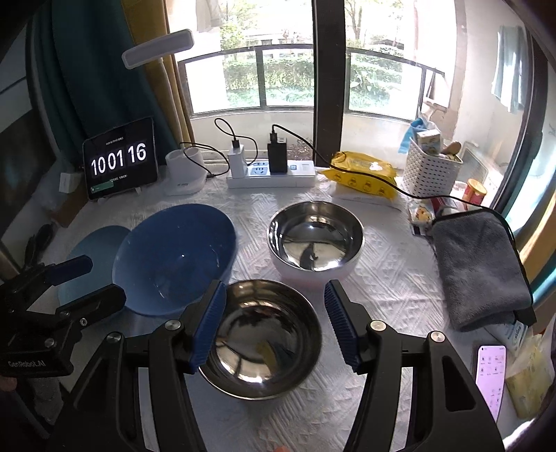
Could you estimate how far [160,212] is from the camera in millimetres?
275

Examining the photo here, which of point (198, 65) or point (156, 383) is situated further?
point (198, 65)

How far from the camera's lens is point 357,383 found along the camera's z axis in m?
0.174

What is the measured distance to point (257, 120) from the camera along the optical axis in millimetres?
1792

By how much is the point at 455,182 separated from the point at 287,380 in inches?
23.00

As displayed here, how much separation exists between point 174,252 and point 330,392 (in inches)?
10.85

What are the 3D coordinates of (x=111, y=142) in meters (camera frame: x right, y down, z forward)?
(-0.435, -0.224, 0.414)

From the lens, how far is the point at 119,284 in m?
0.197

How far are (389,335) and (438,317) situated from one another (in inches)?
9.42

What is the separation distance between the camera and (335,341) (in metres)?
0.215

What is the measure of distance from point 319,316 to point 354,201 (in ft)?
0.782

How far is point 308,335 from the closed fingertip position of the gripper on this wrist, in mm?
83

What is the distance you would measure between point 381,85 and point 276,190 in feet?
6.047

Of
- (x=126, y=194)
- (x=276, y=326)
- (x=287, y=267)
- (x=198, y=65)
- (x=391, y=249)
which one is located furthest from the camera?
(x=198, y=65)

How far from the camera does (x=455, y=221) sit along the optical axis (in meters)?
0.262

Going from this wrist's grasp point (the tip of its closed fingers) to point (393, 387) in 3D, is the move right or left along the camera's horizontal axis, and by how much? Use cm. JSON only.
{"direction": "right", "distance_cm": 3.4}

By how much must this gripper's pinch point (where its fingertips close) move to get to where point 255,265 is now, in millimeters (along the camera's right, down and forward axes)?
(-28, 19, 176)

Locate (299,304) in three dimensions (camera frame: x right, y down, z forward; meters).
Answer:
(0.023, 0.073, 0.191)

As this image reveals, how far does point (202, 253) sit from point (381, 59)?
2.031 m

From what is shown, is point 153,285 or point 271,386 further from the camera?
point 153,285

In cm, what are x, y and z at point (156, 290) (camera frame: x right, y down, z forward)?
(-16.3, 8.8, 25.4)

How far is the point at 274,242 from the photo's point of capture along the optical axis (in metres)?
0.263

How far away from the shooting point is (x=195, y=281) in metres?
0.279

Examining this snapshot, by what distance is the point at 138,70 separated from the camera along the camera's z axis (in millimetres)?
303

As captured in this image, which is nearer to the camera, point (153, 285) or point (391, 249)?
point (153, 285)

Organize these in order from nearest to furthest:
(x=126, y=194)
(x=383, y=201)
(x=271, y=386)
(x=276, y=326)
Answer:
(x=271, y=386) → (x=276, y=326) → (x=383, y=201) → (x=126, y=194)

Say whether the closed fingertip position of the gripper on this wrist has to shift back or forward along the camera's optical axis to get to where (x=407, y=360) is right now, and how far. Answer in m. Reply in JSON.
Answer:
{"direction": "back", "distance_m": 0.070}
